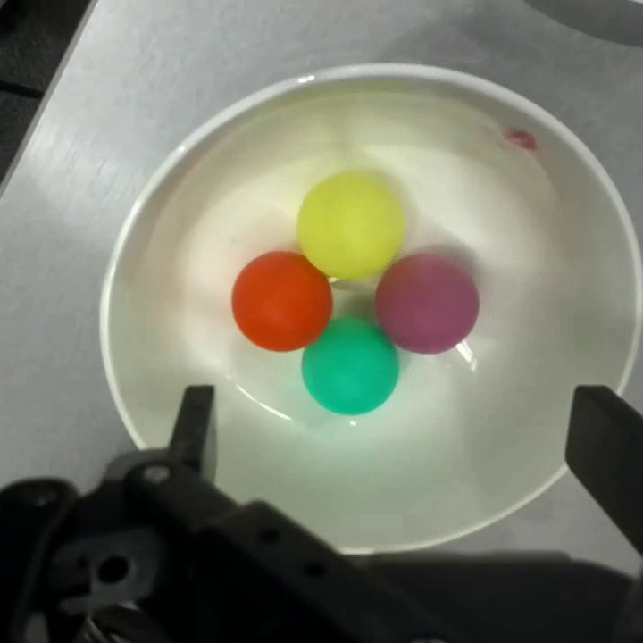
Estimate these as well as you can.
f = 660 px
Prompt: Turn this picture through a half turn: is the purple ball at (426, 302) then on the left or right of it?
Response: left

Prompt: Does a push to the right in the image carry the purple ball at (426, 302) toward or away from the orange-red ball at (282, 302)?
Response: away from

